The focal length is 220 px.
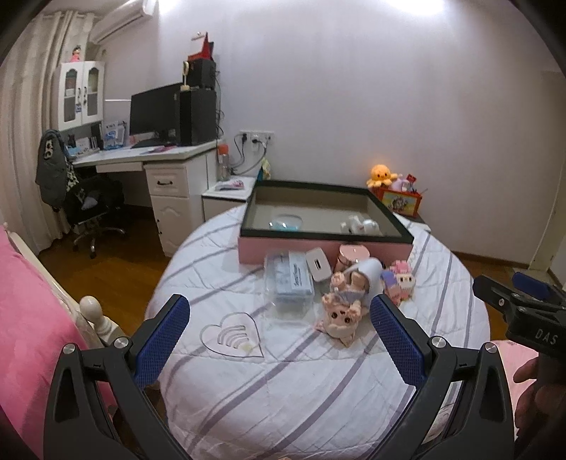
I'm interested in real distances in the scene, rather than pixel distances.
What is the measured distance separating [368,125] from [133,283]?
185.8 centimetres

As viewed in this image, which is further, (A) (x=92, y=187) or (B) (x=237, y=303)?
(A) (x=92, y=187)

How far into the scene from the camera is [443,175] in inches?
50.30

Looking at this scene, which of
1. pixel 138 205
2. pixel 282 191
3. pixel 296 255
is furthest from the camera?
pixel 138 205

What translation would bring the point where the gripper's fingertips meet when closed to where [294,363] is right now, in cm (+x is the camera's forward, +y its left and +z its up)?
(5.9, -1.7, -9.5)

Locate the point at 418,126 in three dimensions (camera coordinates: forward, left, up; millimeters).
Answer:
(1163, -989, 749)

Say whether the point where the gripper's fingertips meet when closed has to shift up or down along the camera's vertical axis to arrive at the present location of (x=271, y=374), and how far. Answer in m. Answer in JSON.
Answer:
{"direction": "down", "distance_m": 0.101}

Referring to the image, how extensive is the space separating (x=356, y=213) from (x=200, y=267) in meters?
0.376

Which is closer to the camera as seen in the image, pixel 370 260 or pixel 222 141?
pixel 370 260

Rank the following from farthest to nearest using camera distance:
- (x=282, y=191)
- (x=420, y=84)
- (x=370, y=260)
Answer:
(x=420, y=84) → (x=282, y=191) → (x=370, y=260)

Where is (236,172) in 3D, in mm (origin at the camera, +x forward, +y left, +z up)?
(1569, 311, 452)

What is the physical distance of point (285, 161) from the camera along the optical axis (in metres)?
1.487

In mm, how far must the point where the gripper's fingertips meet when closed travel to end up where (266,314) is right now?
128

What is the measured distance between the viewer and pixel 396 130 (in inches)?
48.03

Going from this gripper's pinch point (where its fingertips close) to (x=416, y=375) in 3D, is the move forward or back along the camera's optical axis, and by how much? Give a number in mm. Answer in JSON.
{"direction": "back", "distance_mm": 75}

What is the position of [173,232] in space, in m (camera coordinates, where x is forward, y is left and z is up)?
(1.293, 0.668, 0.005)

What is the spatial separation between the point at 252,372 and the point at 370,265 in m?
0.166

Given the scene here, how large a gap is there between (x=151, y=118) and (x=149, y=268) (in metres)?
1.122

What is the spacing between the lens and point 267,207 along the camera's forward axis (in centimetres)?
49.3

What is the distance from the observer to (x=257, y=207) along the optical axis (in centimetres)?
49.0

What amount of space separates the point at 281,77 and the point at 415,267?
1417mm

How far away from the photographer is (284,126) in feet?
4.471

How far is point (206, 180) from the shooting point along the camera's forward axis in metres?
1.328

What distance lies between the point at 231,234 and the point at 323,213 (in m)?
0.216

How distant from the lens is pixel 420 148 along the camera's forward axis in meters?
1.236

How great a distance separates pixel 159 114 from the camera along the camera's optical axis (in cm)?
127.1

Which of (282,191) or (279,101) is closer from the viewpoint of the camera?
(282,191)
